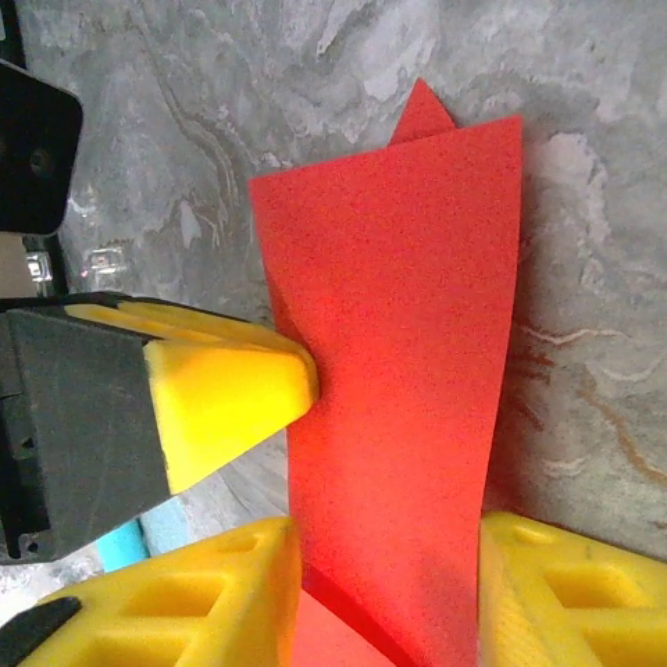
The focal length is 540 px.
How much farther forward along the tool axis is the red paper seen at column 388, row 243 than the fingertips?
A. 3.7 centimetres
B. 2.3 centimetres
A
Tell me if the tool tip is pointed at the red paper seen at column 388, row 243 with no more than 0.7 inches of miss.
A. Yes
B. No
B
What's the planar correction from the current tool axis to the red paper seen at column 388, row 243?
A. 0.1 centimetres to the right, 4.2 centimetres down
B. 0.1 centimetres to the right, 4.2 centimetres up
B
